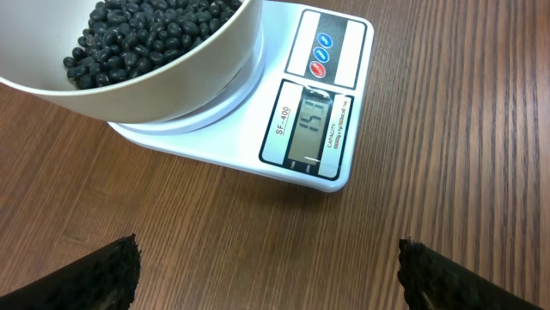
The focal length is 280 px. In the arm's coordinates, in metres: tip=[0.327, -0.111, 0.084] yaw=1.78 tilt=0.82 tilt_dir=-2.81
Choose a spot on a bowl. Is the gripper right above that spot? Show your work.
Bowl: at (43, 24)
Going straight down, the gripper lands at: (293, 257)
Error right in the image ≈ -0.166 m
Error up in the image ≈ 0.147 m
Image right, in the arm's axes = (cos(yaw), sin(yaw)) = (cos(1.78), sin(1.78)) = (-0.208, 0.978)
Image up, in the arm's axes = (-sin(yaw), cos(yaw)) = (-0.978, -0.208)
Move = error right × image right + error up × image up = -0.166 × (-0.208, 0.978) + 0.147 × (-0.978, -0.208) = (-0.109, -0.193) m
Target = tip + move = (0.327, -0.111) + (-0.109, -0.193) = (0.218, -0.304) m
Length of the move = √((-0.109)² + (-0.193)²) = 0.222 m
Lined up (within 0.02 m)? 0.222 ≥ 0.02, so no
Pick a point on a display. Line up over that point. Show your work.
Display: at (308, 132)
Going straight down, the gripper lands at: (293, 257)
Error right in the image ≈ 0.013 m
Error up in the image ≈ 0.083 m
Image right, in the arm's axes = (cos(yaw), sin(yaw)) = (cos(1.78), sin(1.78)) = (-0.208, 0.978)
Image up, in the arm's axes = (-sin(yaw), cos(yaw)) = (-0.978, -0.208)
Move = error right × image right + error up × image up = 0.013 × (-0.208, 0.978) + 0.083 × (-0.978, -0.208) = (-0.084, -0.005) m
Target = tip + move = (0.327, -0.111) + (-0.084, -0.005) = (0.243, -0.116) m
Length of the move = √((-0.084)² + (-0.005)²) = 0.084 m
Lined up before moving (within 0.02 m)? 0.084 ≥ 0.02, so no
